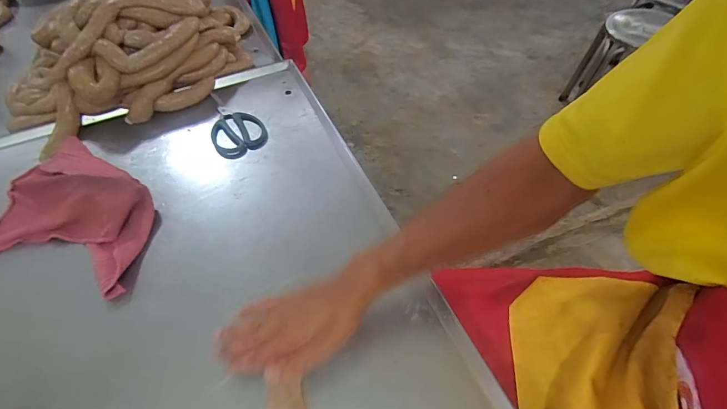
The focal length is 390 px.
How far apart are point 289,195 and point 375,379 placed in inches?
12.02

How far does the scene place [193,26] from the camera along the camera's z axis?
2.361 ft

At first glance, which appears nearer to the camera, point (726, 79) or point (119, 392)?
point (726, 79)

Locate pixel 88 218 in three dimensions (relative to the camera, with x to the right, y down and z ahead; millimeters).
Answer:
(-392, 20, 529)

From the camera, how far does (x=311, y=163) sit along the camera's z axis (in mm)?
640

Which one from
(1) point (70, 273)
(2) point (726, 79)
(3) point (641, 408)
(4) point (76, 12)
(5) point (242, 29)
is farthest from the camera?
(5) point (242, 29)

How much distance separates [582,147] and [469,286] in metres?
0.244

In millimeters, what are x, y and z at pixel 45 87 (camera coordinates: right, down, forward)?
(-578, -213, 666)

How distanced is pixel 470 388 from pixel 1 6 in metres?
1.376

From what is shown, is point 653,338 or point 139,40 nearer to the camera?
point 653,338

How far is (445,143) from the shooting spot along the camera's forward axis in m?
1.848

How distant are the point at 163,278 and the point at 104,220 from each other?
0.405 ft

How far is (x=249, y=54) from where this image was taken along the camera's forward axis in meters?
0.816

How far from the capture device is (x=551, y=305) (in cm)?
45.3

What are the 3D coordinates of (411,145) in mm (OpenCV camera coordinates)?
(225, -280, 1836)

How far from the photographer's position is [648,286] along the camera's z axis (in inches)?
16.57

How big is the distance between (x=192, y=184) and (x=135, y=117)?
20.8 cm

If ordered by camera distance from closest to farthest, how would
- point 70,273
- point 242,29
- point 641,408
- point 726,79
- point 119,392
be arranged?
point 726,79, point 641,408, point 119,392, point 70,273, point 242,29

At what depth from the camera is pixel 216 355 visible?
0.426 metres

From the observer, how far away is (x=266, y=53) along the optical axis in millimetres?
837

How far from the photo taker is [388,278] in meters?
0.402

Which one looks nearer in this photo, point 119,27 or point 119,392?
point 119,392

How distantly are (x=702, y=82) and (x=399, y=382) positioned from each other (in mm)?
372
